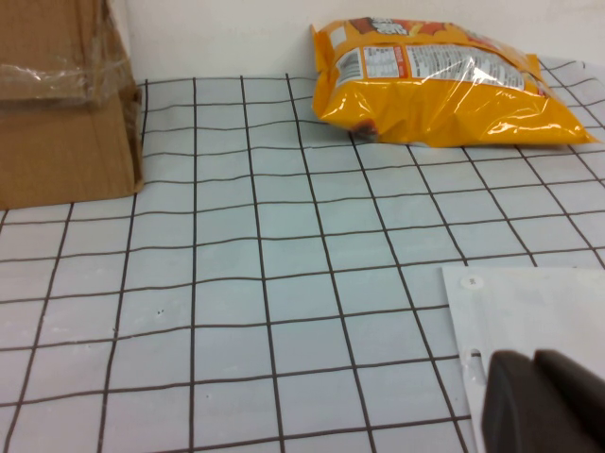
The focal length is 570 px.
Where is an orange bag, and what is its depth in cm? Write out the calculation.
Location: (435, 81)
Edges: (317, 76), (552, 92)
Apparent size = √((552 - 317)² + (92 - 76)²) = 236 px
Real size ≈ 21.8 cm
Depth = focal length · real size / apparent size = 570 · 21.8 / 236 = 52.7 cm
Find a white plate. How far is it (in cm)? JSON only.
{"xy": [529, 303], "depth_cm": 40.2}
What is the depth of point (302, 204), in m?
0.478
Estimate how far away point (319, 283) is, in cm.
40.9
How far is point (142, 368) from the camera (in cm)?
35.1
